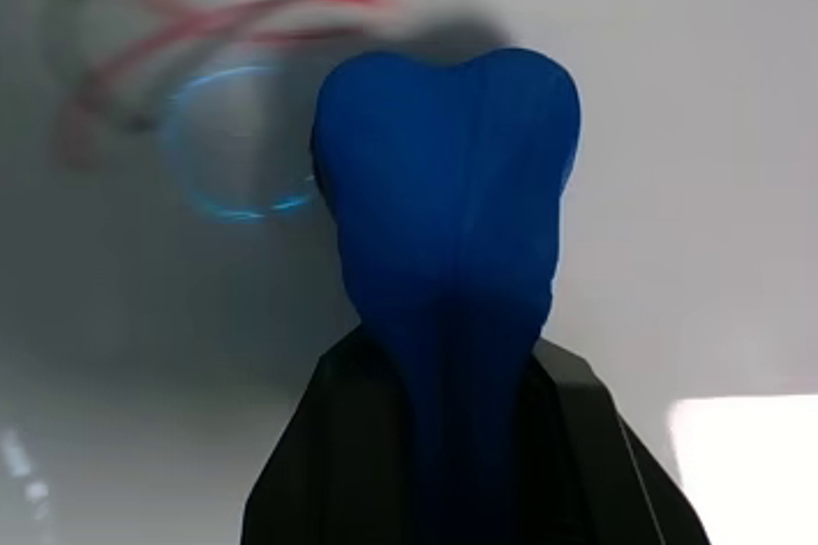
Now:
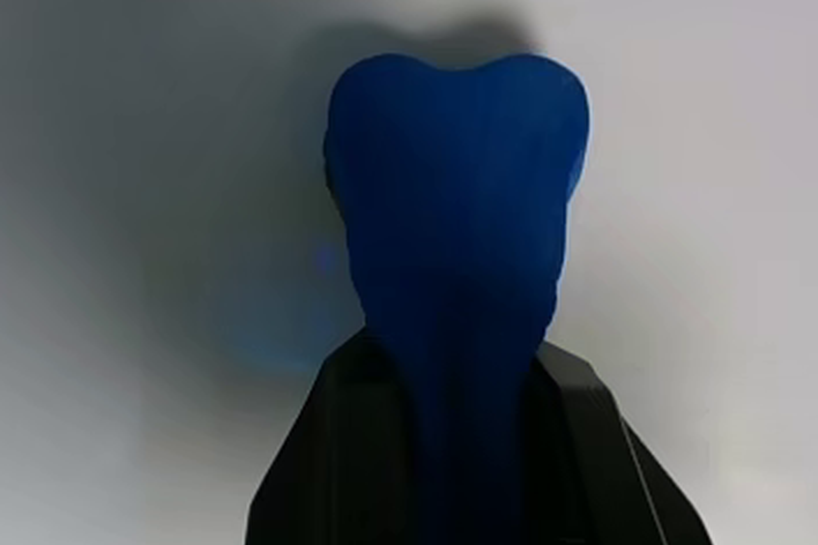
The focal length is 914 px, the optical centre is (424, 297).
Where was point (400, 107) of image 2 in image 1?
moved
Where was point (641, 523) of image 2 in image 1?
on the gripper
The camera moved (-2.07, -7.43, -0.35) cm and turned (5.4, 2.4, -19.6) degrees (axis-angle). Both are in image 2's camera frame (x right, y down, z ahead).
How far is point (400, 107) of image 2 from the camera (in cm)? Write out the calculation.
Same point in image 1: it moved, so can't triangulate
Depth by eye: about 12.4 cm
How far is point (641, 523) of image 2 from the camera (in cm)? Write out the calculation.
Same point in image 1: it moves with the camera, so can't triangulate
Depth by eye: about 9.3 cm
